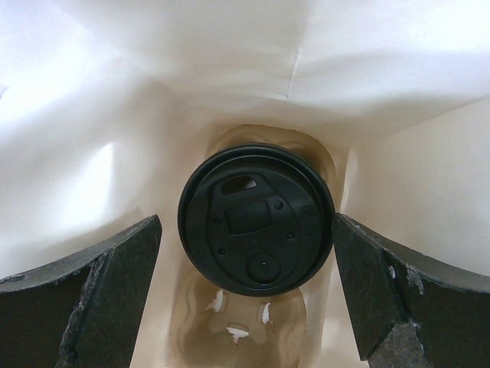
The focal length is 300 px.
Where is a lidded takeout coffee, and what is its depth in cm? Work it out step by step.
Pixel: (256, 218)
Edges: (256, 143), (256, 295)
Span in pixels = 295 - 143 = 152 px
Real span: about 8.0 cm
Distance from the camera = focal length * real span / span in pixels = 300 * 8.0 / 152 = 15.8 cm
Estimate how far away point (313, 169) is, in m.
0.15
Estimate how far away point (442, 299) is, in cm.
6.6
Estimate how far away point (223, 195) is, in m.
0.15
